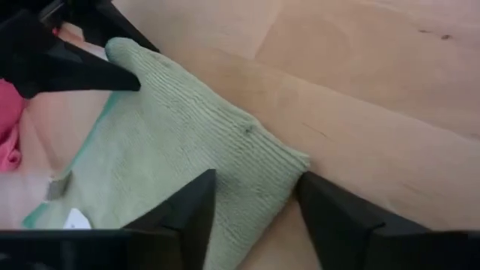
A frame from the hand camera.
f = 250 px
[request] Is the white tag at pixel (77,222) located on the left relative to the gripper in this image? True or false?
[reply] true
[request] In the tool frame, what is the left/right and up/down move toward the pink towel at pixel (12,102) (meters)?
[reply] left by 0.346 meters / down by 0.023 meters
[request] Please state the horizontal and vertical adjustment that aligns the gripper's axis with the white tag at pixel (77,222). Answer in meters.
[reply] left by 0.143 meters / down by 0.080 meters
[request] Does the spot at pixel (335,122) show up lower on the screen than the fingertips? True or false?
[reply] false
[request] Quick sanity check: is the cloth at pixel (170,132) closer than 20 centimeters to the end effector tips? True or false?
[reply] true
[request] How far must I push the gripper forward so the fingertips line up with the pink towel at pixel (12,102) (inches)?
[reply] 10.1 inches
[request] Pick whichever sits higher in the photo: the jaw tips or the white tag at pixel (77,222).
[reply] the jaw tips
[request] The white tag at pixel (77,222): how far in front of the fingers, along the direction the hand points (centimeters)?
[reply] 6.5 centimeters
